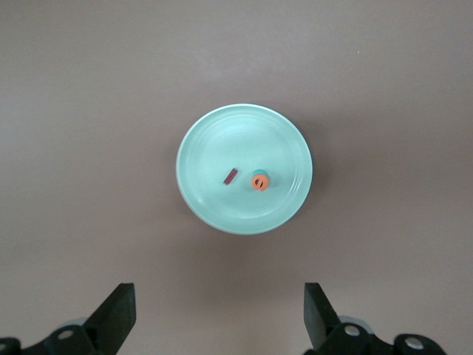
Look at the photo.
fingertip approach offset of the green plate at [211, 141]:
269 millimetres
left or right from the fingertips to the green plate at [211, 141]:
left
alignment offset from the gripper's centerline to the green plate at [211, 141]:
31 millimetres left; 97 millimetres up
